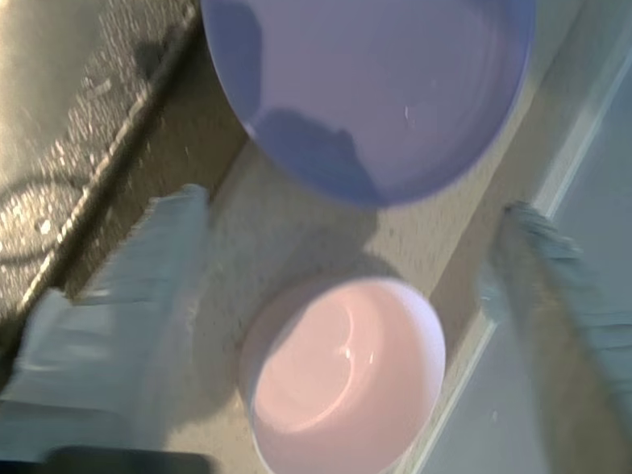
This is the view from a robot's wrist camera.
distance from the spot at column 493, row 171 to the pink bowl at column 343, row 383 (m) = 0.165
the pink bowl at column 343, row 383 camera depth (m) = 0.328
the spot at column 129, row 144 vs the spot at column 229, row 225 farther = spot at column 129, row 144
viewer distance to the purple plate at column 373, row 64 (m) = 0.288
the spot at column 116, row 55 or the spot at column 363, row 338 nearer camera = spot at column 363, row 338
